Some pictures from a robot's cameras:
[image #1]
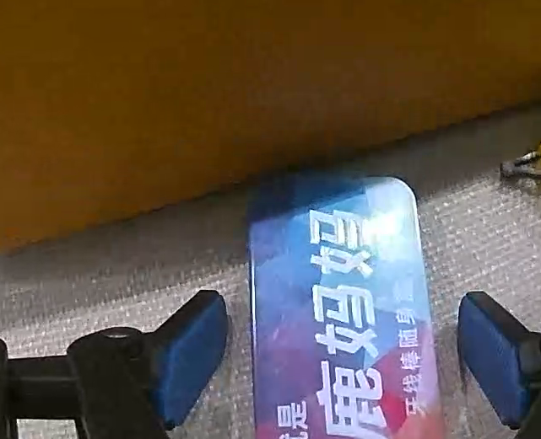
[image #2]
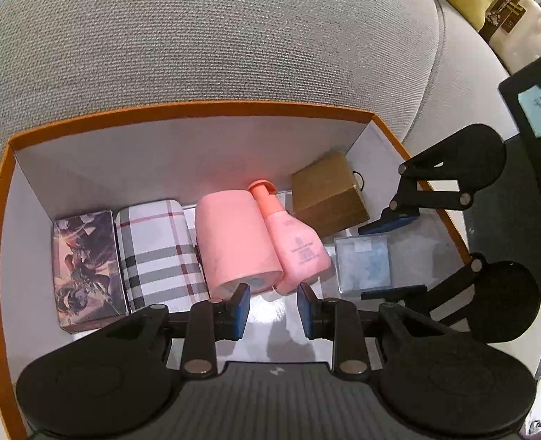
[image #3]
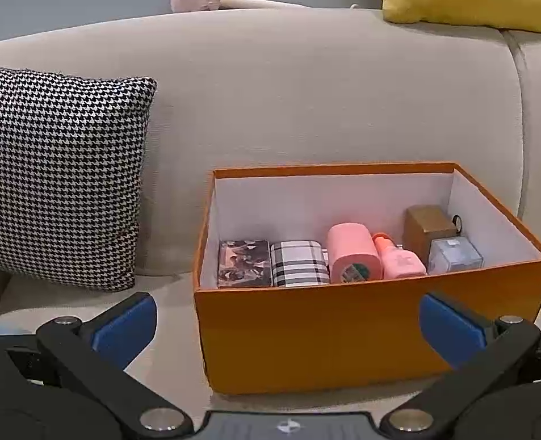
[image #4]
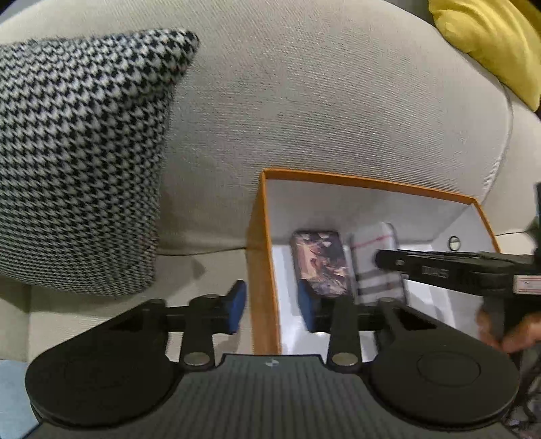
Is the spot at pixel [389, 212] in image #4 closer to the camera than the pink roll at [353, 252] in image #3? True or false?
true
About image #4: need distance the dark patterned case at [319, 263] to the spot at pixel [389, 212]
10.1 cm
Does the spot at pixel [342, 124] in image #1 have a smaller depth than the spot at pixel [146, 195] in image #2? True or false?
true
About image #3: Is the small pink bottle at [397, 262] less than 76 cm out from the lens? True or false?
true
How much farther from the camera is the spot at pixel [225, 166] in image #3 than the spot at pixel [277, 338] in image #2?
28.2 cm
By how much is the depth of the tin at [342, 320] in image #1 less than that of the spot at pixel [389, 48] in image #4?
4.0 cm
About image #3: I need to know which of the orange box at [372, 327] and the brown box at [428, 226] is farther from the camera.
the brown box
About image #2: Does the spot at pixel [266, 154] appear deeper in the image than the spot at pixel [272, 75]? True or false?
true
